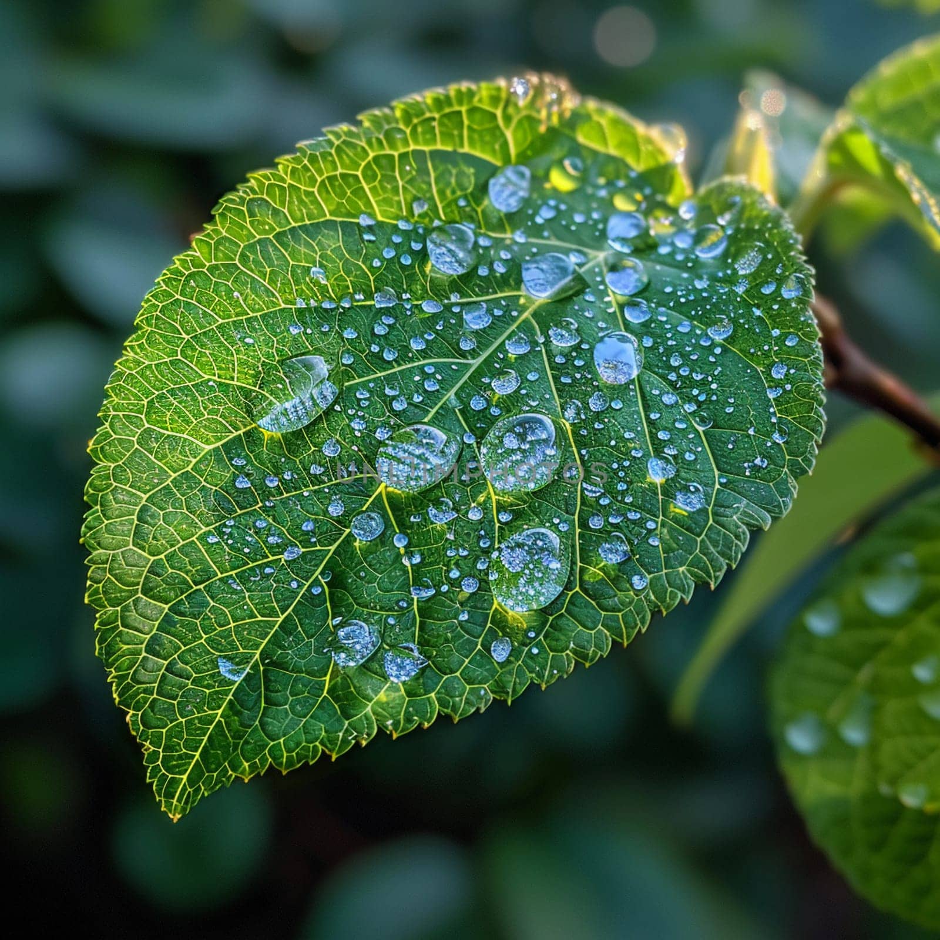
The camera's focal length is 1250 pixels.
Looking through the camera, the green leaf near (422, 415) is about 11 centimetres away.
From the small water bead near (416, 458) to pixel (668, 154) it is 5 centimetres.
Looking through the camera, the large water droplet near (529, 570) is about 11 centimetres away.
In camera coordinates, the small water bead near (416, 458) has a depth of 11 centimetres.
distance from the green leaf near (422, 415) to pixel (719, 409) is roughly 3 centimetres
